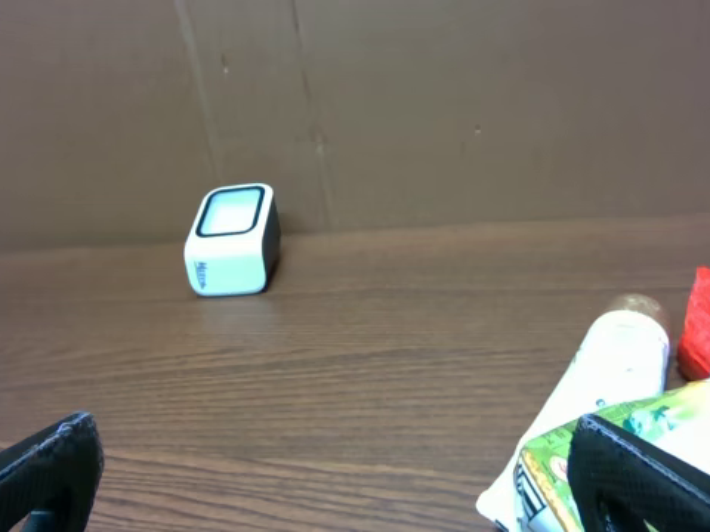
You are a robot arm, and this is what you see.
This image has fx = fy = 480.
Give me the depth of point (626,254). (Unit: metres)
About 0.503 m
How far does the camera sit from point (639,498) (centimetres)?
About 7.6 cm
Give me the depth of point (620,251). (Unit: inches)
About 20.0 in
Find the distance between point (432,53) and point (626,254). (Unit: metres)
About 0.301 m
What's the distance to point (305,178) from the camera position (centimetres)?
About 64.0 cm
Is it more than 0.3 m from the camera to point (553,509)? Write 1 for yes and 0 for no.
0
